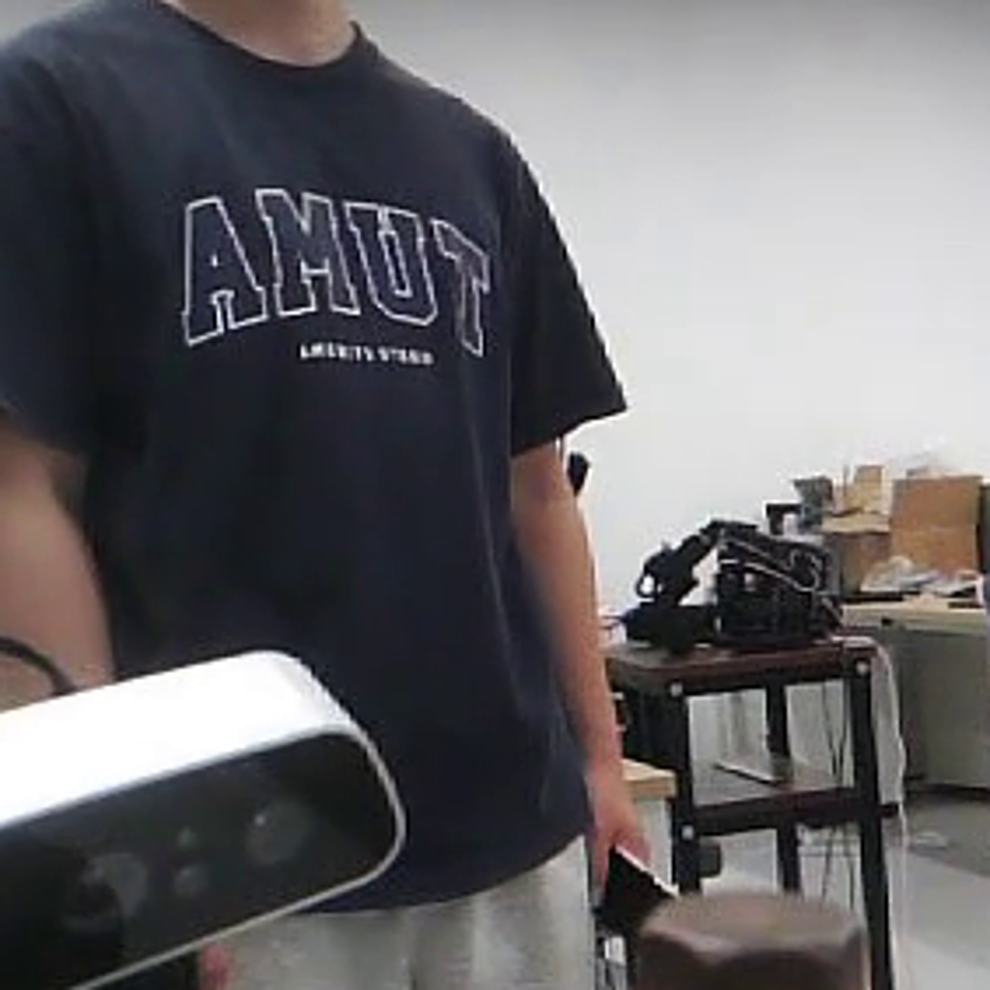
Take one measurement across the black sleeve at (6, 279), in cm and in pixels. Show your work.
Physical size ≈ 17.5 cm
Opposite edges: (2, 408), (12, 118)
Apparent size = sqrt((12 - 2)^2 + (408 - 118)^2) = 290 px
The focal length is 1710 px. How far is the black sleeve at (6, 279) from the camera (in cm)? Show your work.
Distance from the camera = focal length * physical size / apparent size = 1710 * 17.5 / 290 = 103.2 cm
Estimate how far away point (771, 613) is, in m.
2.227
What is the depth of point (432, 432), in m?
1.204
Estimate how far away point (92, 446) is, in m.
1.096
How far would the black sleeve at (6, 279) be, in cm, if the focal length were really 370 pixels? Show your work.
Distance from the camera = focal length * physical size / apparent size = 370 * 17.5 / 290 = 22.3 cm
